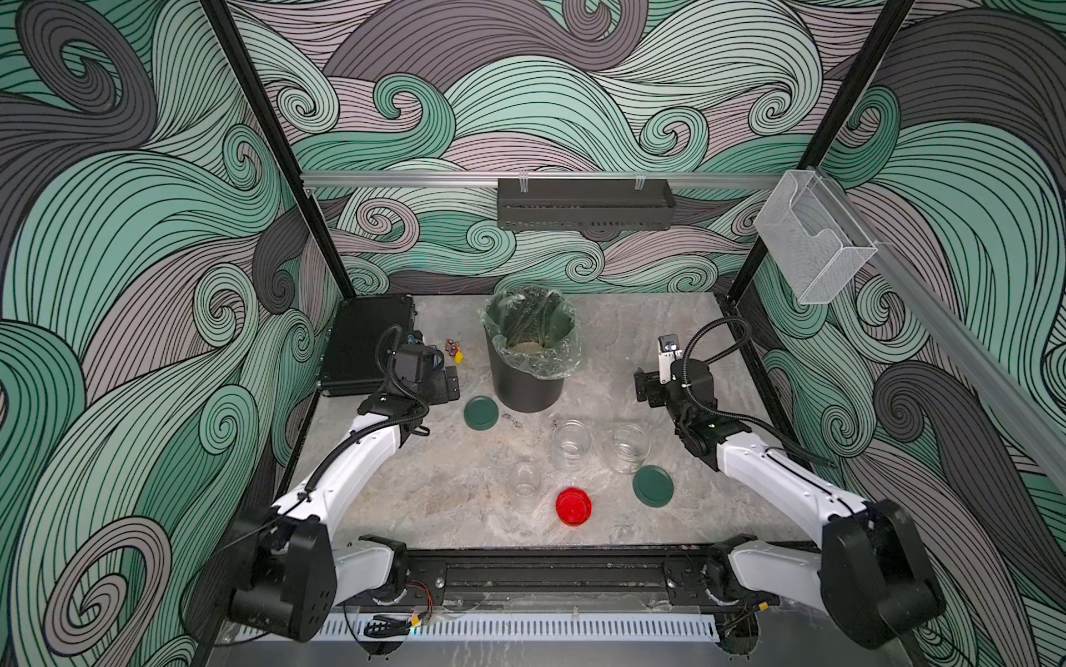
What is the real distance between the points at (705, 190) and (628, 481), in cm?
72.9
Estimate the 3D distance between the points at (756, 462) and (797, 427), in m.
0.586
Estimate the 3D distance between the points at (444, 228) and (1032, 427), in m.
1.126
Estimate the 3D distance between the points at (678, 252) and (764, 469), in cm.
76.1
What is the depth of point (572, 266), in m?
1.209
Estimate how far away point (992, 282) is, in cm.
59.1
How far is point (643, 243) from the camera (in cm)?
114.6
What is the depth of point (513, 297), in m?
0.913
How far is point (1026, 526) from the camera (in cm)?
55.1
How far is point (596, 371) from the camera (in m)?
1.065
